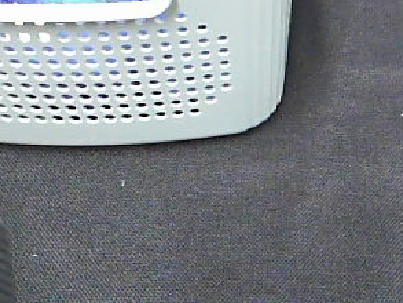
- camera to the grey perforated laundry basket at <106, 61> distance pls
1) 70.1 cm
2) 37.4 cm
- 2
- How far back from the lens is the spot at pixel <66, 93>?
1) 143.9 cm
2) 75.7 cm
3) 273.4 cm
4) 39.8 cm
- 4
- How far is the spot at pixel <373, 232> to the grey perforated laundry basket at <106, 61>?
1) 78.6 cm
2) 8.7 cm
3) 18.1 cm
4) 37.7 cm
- 3
